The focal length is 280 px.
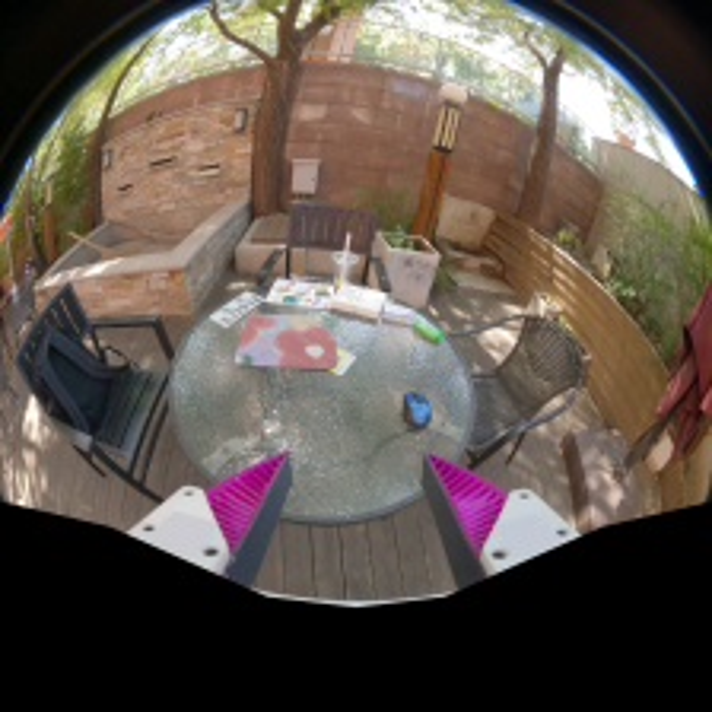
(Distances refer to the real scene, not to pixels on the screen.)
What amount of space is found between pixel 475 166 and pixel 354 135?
5.472ft

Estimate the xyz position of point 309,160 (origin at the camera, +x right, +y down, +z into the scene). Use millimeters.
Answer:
(-549, -2301, 2663)

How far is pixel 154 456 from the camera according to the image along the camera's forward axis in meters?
1.08

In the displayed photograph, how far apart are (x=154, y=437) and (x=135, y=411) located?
12.5cm

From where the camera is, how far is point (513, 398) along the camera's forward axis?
1.17m

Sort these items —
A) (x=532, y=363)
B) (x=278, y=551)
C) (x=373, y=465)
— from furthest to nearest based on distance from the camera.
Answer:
1. (x=532, y=363)
2. (x=278, y=551)
3. (x=373, y=465)

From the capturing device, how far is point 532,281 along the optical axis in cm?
267.1

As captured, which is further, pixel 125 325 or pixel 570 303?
pixel 570 303

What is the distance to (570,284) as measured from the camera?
6.814 feet

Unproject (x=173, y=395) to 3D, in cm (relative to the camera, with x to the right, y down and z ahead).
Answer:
(-42.5, 9.4, 53.9)

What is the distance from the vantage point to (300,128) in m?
2.45

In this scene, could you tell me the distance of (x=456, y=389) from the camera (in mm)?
691

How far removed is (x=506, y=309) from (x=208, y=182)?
12.539ft

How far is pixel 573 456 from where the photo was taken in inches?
50.44

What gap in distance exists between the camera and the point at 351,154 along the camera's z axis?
277.4 cm

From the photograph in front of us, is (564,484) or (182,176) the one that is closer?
(564,484)

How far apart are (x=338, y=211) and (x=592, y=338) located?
2403 millimetres

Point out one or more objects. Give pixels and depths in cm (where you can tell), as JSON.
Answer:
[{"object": "small dark blue mouse", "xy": [417, 408], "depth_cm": 58.5}, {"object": "round glass patio table", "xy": [303, 440]}, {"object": "brick wall", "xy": [192, 160], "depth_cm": 227.3}]
